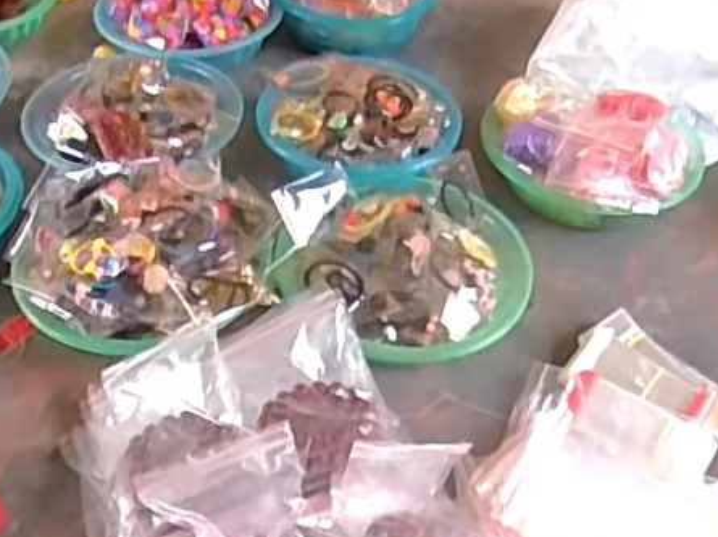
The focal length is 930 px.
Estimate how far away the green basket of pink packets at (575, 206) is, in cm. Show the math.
Opposite edges: (479, 140), (704, 176)
True size ≈ 25.5 cm
Apparent size = √((704 - 479)² + (176 - 140)²) = 228 px
Distance = focal length × true size / apparent size = 930 × 25.5 / 228 = 104.0 cm
